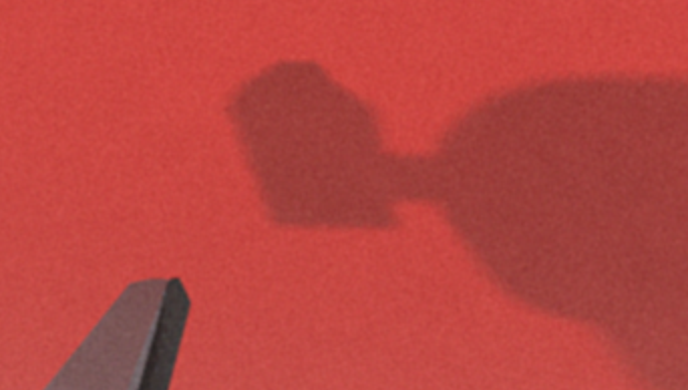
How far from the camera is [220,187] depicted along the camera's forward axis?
20.7 centimetres

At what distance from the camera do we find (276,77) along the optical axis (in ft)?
0.570

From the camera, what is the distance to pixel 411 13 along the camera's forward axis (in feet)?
0.508

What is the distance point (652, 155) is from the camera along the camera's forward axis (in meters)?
0.178

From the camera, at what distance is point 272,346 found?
0.272 metres

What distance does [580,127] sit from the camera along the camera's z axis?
0.174 meters

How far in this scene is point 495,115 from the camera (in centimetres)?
17.4

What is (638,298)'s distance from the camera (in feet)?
0.744
